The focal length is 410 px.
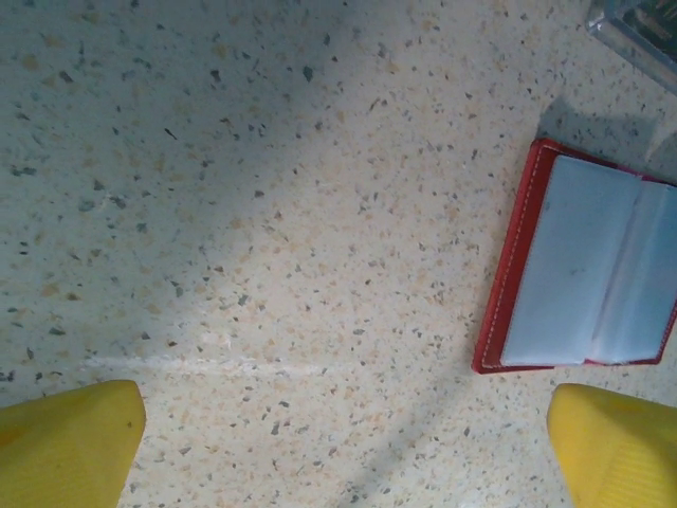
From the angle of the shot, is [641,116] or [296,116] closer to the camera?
[296,116]

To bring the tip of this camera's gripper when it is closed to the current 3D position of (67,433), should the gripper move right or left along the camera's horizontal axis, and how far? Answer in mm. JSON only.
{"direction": "left", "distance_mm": 48}

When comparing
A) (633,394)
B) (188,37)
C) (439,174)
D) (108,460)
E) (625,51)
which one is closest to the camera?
(108,460)

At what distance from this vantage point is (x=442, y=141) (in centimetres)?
15.3

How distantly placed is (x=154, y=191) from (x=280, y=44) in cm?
5.6

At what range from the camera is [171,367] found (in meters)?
0.13

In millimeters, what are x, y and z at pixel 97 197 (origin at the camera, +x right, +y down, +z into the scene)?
(-66, -15, 111)

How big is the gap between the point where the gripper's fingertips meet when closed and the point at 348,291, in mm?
63

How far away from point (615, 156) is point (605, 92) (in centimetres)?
3.1

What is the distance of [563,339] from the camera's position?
19.6cm

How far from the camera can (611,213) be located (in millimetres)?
190

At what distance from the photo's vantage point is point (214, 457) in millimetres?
146

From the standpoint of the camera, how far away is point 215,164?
0.12 m

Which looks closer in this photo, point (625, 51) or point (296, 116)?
point (296, 116)

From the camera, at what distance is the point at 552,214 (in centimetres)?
17.4

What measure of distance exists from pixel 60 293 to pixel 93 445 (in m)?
0.05

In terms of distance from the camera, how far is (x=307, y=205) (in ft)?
0.45

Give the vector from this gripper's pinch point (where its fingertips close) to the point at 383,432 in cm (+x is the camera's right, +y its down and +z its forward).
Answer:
(1.8, 4.3, 8.4)

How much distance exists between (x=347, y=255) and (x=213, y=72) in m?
0.07

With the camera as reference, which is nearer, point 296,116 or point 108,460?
point 108,460

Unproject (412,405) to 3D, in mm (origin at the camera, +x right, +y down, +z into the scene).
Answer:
(32, 67, 180)

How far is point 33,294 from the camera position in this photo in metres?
0.11

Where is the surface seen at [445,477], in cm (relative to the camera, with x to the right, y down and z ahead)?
(5.3, 11.1, 20.3)

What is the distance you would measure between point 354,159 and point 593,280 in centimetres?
13.7

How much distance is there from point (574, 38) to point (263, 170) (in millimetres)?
141

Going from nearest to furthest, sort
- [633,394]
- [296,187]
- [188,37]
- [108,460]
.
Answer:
[108,460] → [188,37] → [296,187] → [633,394]

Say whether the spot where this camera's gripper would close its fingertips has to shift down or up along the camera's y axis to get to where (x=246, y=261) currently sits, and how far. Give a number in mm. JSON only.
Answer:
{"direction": "up", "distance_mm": 31}
